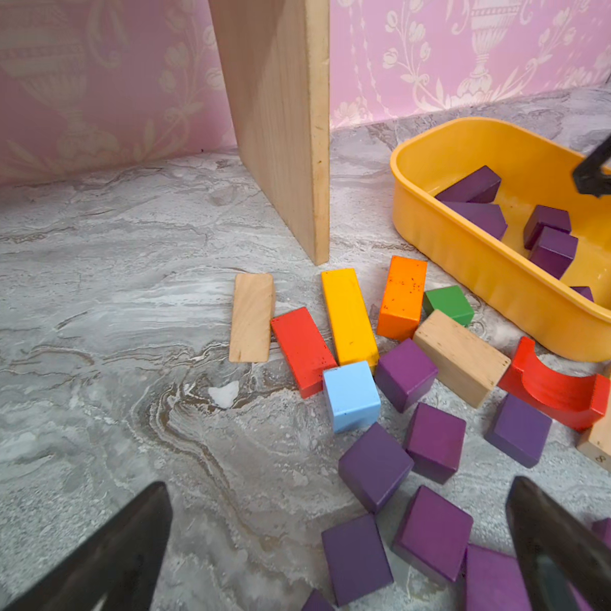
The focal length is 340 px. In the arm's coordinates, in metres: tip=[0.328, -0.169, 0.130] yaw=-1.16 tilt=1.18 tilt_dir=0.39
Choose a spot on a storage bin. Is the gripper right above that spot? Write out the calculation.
Storage bin: pixel (516, 285)
Going straight down, the gripper lands at: (331, 549)
Error right in the image ≈ 0.131 m
Error up in the image ≈ 0.144 m
Image right, in the arm's axes = (cos(yaw), sin(yaw)) = (cos(-1.16), sin(-1.16)) = (0.399, -0.917)
Image up, in the arm's axes = (-sin(yaw), cos(yaw)) = (0.917, 0.399)
Move = error right × image right + error up × image up = 0.131 × (0.399, -0.917) + 0.144 × (0.917, 0.399) = (0.184, -0.063) m
Target = tip + move = (0.328, -0.169) + (0.184, -0.063) = (0.512, -0.232) m
Length of the move = √(0.184² + (-0.063)²) = 0.194 m
Lined up (within 0.02 m)? 0.194 ≥ 0.02, so no
